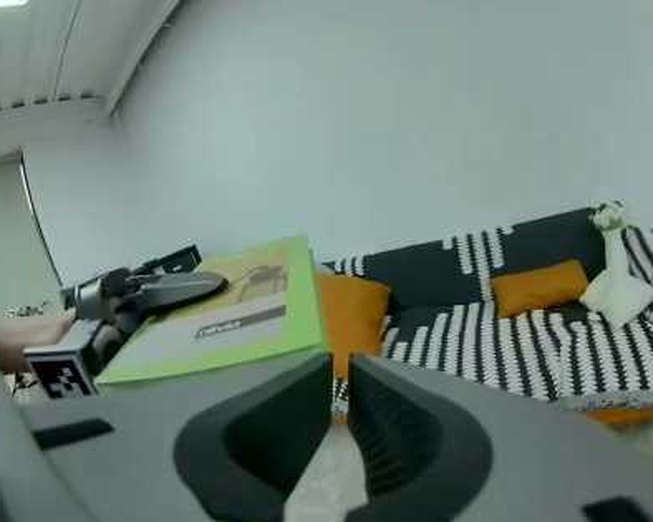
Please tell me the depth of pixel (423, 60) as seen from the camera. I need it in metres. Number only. 0.8
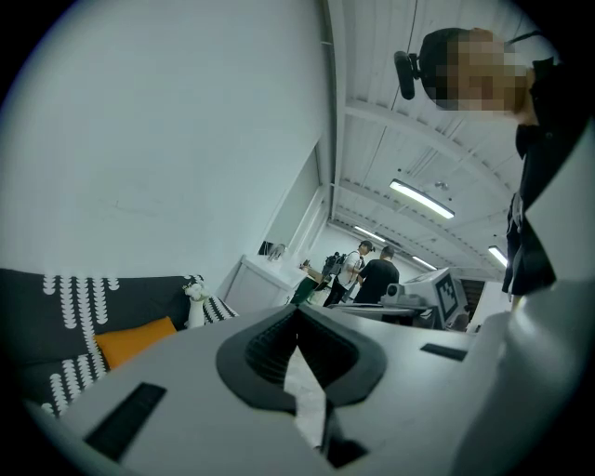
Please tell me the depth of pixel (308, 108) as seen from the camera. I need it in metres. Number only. 1.0
